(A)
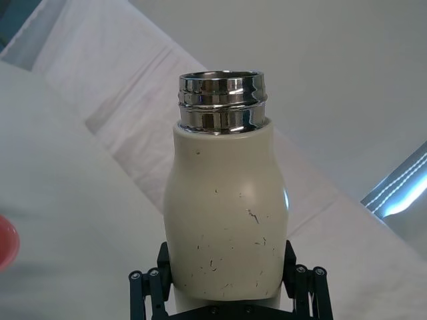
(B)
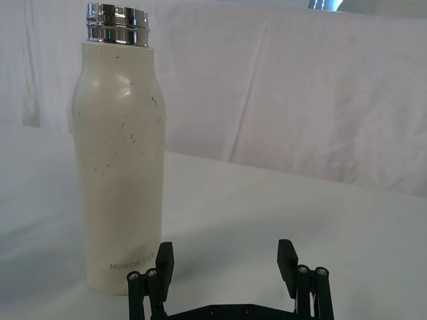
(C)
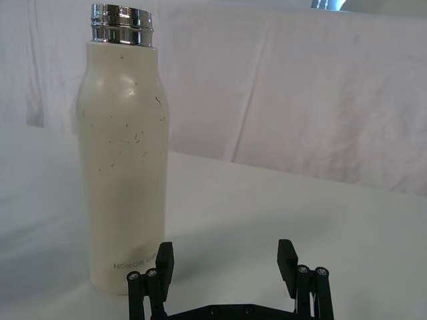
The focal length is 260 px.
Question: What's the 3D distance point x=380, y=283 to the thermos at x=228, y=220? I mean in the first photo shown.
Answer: 21.1 in.

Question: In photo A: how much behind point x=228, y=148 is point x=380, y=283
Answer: 15.4 in.

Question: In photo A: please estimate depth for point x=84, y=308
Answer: 11.2 in.

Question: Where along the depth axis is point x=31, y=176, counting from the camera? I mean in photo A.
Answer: 15.1 in.

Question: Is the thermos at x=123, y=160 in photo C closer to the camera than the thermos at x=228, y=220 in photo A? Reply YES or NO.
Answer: NO.

